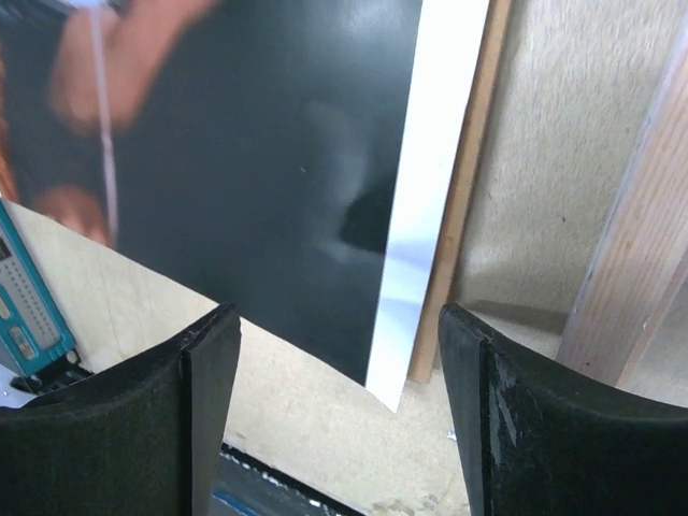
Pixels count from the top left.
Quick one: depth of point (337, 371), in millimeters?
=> Roughly 209 millimeters from the viewpoint.
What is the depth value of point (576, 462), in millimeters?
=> The depth is 63 millimeters.
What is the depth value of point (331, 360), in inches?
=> Looks like 7.9 inches.
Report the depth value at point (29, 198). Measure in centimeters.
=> About 28.1 centimeters.
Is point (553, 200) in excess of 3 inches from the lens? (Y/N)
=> Y
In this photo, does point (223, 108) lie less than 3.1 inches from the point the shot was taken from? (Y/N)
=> N
